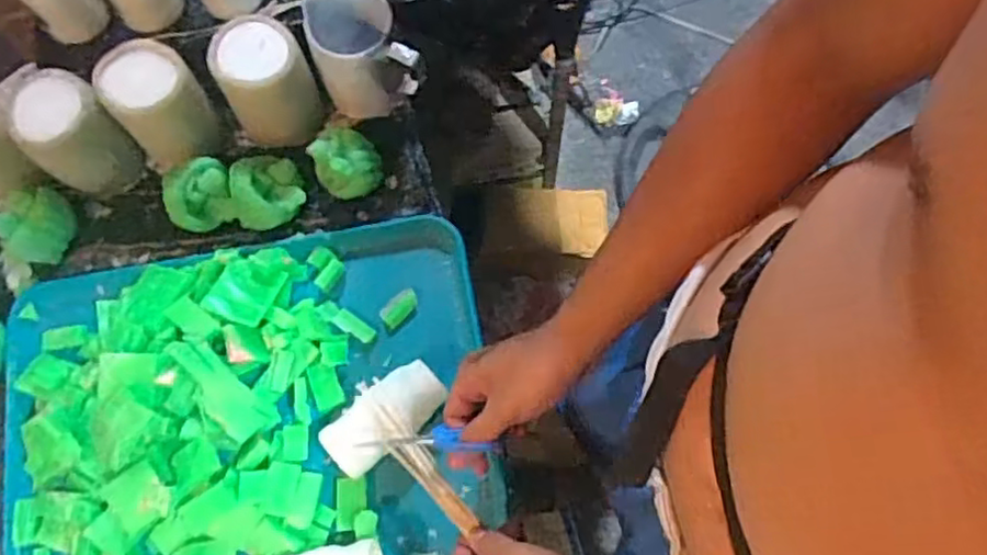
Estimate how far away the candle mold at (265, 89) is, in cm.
74.0
